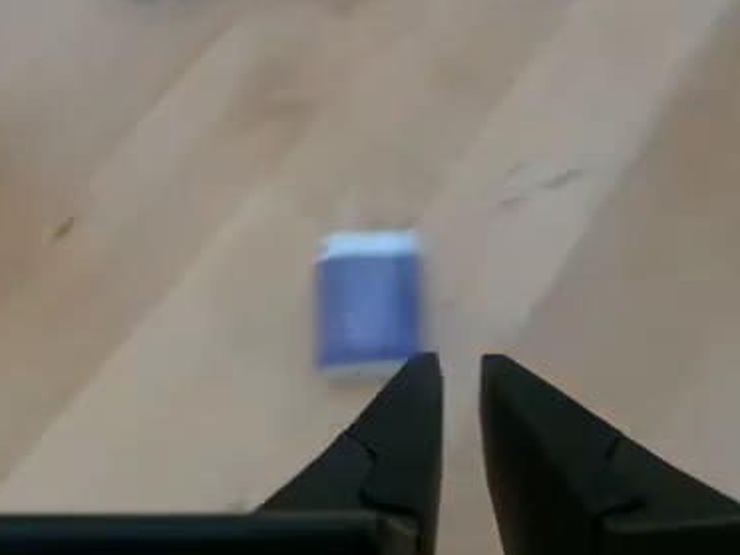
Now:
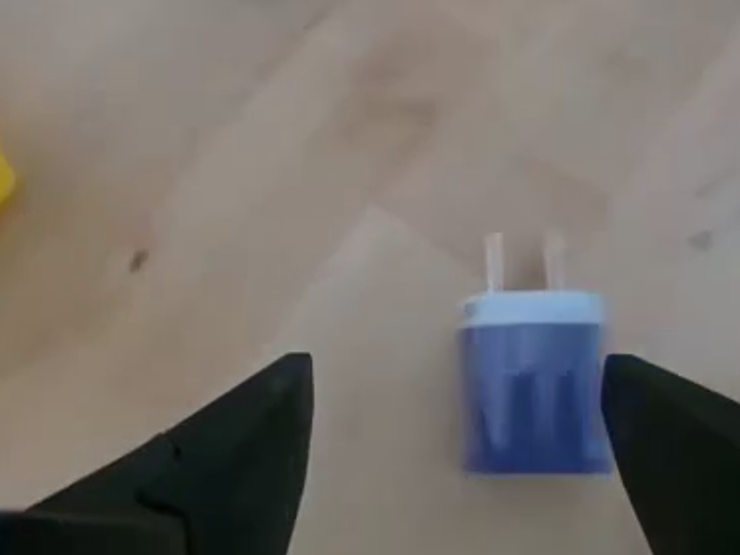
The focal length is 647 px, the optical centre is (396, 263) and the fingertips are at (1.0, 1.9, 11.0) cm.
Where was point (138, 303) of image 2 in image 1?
[64, 262]
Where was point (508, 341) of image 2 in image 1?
[354, 269]
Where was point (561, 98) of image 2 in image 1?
[407, 99]
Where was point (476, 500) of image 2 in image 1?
[325, 389]
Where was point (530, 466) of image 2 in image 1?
[367, 356]
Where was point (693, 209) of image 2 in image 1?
[502, 182]
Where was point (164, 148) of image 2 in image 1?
[87, 139]
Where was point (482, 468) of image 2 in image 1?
[331, 362]
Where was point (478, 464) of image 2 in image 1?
[328, 359]
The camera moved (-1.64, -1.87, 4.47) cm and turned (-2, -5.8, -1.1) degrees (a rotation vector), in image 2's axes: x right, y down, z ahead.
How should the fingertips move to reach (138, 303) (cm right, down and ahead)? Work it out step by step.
Same point in image 1: (64, 262)
Lens distortion: small
With the camera's turn undone = (64, 262) rotated by (2, 5.8, 1.1) degrees = (143, 234)
Parallax in y = 234 - 303 = -69 px
Pixels from centre = 234 - 263 = -29 px
Depth = (focal length * move down - pixels from centre * move ahead) / parallax = (647 * (-1.87) - (-29) * 4.47) / (-69) = (-1209.89 - (-129.63)) / (-69) = -1080.26 / (-69) = 15.7 cm
Right of the camera = (x - centre x) * depth / focal length = (138 - 396) * 15.7 / 647 = -6.3 cm
Down from the camera = (y - centre y) * depth / focal length = (303 - 263) * 15.7 / 647 = 1.0 cm
Offset = (right, down, depth) - fingertips = (-6.3, 1.0, 15.7) - (1.0, 1.9, 11.0) = (-7.3, -0.9, 4.7) cm
Is that point where the fingertips would close? no
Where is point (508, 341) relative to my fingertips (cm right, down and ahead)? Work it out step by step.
Same point in image 1: (354, 269)
Lens distortion: small
With the camera's turn undone = (354, 269) rotated by (2, 5.8, 1.1) degrees = (420, 246)
Parallax in y = 246 - 341 = -95 px
Pixels from centre = 246 - 263 = -17 px
Depth = (focal length * move down - pixels from centre * move ahead) / parallax = (647 * (-1.87) - (-17) * 4.47) / (-95) = (-1209.89 - (-75.99)) / (-95) = -1133.9 / (-95) = 11.9 cm
Right of the camera = (x - centre x) * depth / focal length = (508 - 396) * 11.9 / 647 = 2.1 cm
Down from the camera = (y - centre y) * depth / focal length = (341 - 263) * 11.9 / 647 = 1.4 cm
Offset = (right, down, depth) - fingertips = (2.1, 1.4, 11.9) - (1.0, 1.9, 11.0) = (1.1, -0.5, 0.9) cm
Is that point where the fingertips would close? maybe
